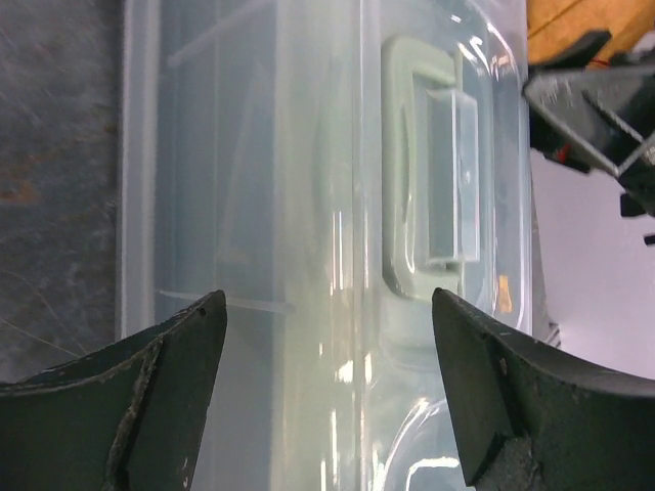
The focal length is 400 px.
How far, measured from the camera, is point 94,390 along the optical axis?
68 mm

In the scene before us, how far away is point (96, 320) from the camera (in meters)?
0.271

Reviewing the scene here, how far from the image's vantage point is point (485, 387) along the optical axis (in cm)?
9.7

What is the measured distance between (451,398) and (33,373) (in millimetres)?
256

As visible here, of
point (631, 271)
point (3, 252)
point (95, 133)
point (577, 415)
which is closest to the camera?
point (577, 415)

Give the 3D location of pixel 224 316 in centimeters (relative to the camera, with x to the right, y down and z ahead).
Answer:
(-4.0, 2.6, 14.7)

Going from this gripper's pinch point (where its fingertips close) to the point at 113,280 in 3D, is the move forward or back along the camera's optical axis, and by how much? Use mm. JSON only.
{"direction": "forward", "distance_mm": 129}

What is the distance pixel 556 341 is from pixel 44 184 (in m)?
0.989

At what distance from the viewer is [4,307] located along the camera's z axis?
23.7 centimetres

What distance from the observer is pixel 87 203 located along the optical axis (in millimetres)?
268

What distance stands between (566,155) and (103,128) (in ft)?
1.104

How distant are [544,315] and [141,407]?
939 millimetres

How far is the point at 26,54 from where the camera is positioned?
0.245 metres

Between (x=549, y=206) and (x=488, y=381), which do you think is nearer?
(x=488, y=381)

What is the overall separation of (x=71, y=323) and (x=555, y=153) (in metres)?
0.367

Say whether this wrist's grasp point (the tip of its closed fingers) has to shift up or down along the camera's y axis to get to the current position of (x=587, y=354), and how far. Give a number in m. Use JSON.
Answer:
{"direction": "down", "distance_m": 0.222}

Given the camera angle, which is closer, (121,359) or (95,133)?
(121,359)

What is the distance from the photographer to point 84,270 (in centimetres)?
26.6

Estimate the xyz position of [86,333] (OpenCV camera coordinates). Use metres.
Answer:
(-0.166, 0.059, 0.266)

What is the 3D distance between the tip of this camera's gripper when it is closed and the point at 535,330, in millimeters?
820

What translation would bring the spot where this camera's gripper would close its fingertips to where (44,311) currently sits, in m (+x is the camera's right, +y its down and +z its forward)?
(-0.181, 0.021, 0.101)

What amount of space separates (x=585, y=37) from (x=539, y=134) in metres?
0.088

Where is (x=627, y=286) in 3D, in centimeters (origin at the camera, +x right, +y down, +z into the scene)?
(59.0, 8.1, 79.5)

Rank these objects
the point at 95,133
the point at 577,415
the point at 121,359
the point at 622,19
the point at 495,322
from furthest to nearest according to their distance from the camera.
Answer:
the point at 622,19
the point at 95,133
the point at 495,322
the point at 121,359
the point at 577,415

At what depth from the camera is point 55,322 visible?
254 mm

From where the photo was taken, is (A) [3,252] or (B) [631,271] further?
(B) [631,271]

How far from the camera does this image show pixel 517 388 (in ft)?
0.263
